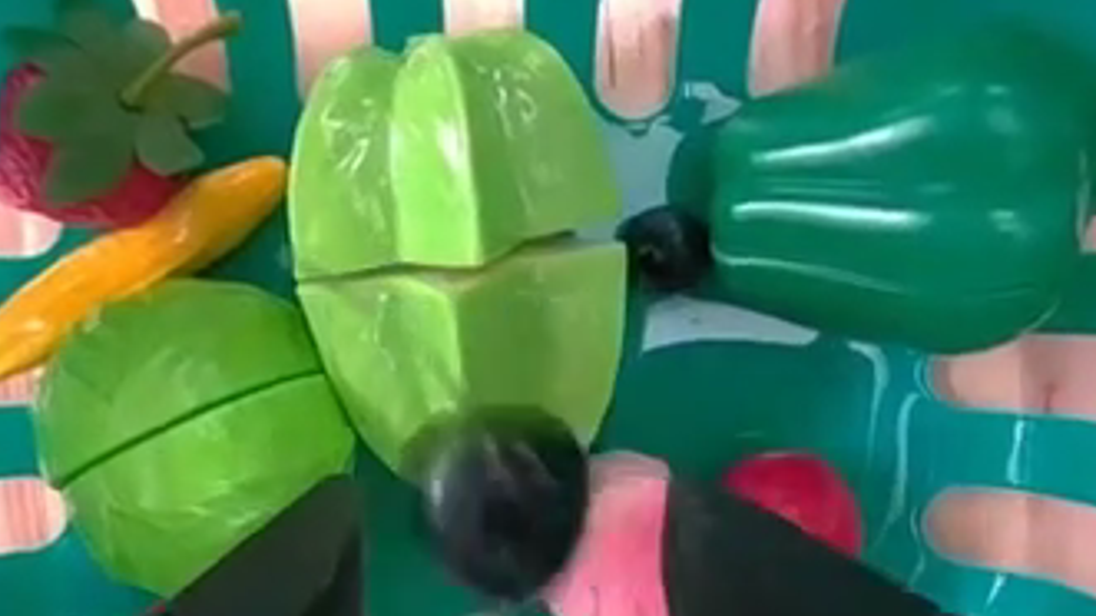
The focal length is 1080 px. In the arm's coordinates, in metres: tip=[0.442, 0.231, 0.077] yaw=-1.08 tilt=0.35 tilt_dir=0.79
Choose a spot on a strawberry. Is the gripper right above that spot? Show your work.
Strawberry: pixel (87, 117)
Where the gripper would land: (538, 511)
Offset right in the image ≈ -0.071 m
Offset up in the image ≈ 0.055 m
Image right, in the arm's axes = (cos(yaw), sin(yaw)) = (cos(-1.08), sin(-1.08)) = (0.471, -0.882)
Image up, in the arm's axes = (-sin(yaw), cos(yaw)) = (0.882, 0.471)
Move = offset right × image right + offset up × image up = -0.071 × (0.471, -0.882) + 0.055 × (0.882, 0.471) = (0.015, 0.089) m
Target = tip + move = (0.442, 0.231) + (0.015, 0.089) = (0.457, 0.320) m
Length of the move = √(0.015² + 0.089²) = 0.090 m
Lined up (within 0.02 m)? 0.090 ≥ 0.02, so no
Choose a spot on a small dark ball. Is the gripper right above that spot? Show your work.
Small dark ball: pixel (501, 498)
Where the gripper would land: (538, 511)
Offset right in the image ≈ -0.004 m
Offset up in the image ≈ 0.001 m
Image right, in the arm's axes = (cos(yaw), sin(yaw)) = (cos(-1.08), sin(-1.08)) = (0.471, -0.882)
Image up, in the arm's axes = (-sin(yaw), cos(yaw)) = (0.882, 0.471)
Move = offset right × image right + offset up × image up = -0.004 × (0.471, -0.882) + 0.001 × (0.882, 0.471) = (-0.001, 0.004) m
Target = tip + move = (0.442, 0.231) + (-0.001, 0.004) = (0.441, 0.235) m
Length of the move = √((-0.001)² + 0.004²) = 0.004 m
Lined up (within 0.02 m)? 0.004 < 0.02, so yes
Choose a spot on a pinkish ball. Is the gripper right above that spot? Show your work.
Pinkish ball: pixel (620, 561)
Where the gripper would land: (538, 511)
Offset right in the image ≈ 0.010 m
Offset up in the image ≈ -0.010 m
Image right, in the arm's axes = (cos(yaw), sin(yaw)) = (cos(-1.08), sin(-1.08)) = (0.471, -0.882)
Image up, in the arm's axes = (-sin(yaw), cos(yaw)) = (0.882, 0.471)
Move = offset right × image right + offset up × image up = 0.010 × (0.471, -0.882) + (-0.010) × (0.882, 0.471) = (-0.004, -0.014) m
Target = tip + move = (0.442, 0.231) + (-0.004, -0.014) = (0.438, 0.217) m
Length of the move = √((-0.004)² + (-0.014)²) = 0.015 m
Lined up (within 0.02 m)? 0.015 < 0.02, so yes
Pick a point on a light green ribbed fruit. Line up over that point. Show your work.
Light green ribbed fruit: pixel (465, 236)
Where the gripper would land: (538, 511)
Offset right in the image ≈ -0.009 m
Offset up in the image ≈ 0.032 m
Image right, in the arm's axes = (cos(yaw), sin(yaw)) = (cos(-1.08), sin(-1.08)) = (0.471, -0.882)
Image up, in the arm's axes = (-sin(yaw), cos(yaw)) = (0.882, 0.471)
Move = offset right × image right + offset up × image up = -0.009 × (0.471, -0.882) + 0.032 × (0.882, 0.471) = (0.024, 0.023) m
Target = tip + move = (0.442, 0.231) + (0.024, 0.023) = (0.466, 0.254) m
Length of the move = √(0.024² + 0.023²) = 0.033 m
Lined up before the move (within 0.02 m)? 0.033 ≥ 0.02, so no
